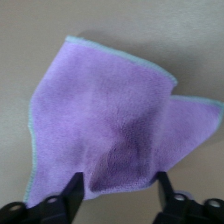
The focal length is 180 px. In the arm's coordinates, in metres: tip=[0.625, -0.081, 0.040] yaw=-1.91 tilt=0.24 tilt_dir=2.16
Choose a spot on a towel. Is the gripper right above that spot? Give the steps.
Towel: pixel (113, 126)
Going straight down, the gripper lands at: (121, 178)
Error right in the picture ≈ -0.006 m
Error up in the picture ≈ 0.049 m
Picture right, in the arm's axes = (cos(yaw), sin(yaw)) = (cos(-1.91), sin(-1.91)) = (-0.333, -0.943)
Picture up, in the arm's axes = (-sin(yaw), cos(yaw)) = (0.943, -0.333)
Move = error right * picture right + error up * picture up = -0.006 * (-0.333, -0.943) + 0.049 * (0.943, -0.333) = (0.048, -0.011) m
Target = tip + move = (0.625, -0.081) + (0.048, -0.011) = (0.673, -0.092) m
Distance to move = sqrt(0.048^2 + (-0.011)^2) = 0.049 m
Lined up (within 0.02 m)? 0.049 >= 0.02, so no
